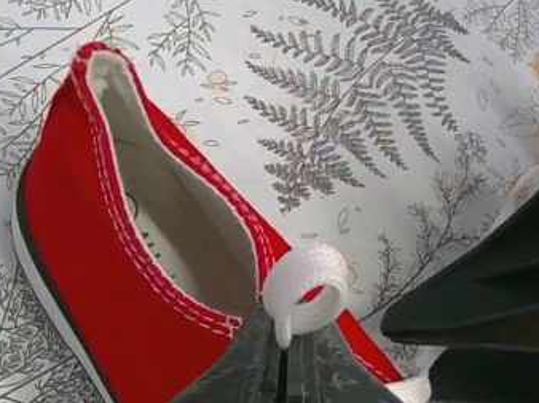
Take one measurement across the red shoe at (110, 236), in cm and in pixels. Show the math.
Actual span ≈ 6.5 cm
Endpoints: (39, 299), (203, 157)
Apparent span = √((203 - 39)² + (299 - 157)²) = 217 px
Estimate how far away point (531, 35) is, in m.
0.373
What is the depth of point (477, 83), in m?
0.342
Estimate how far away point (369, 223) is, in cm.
28.5
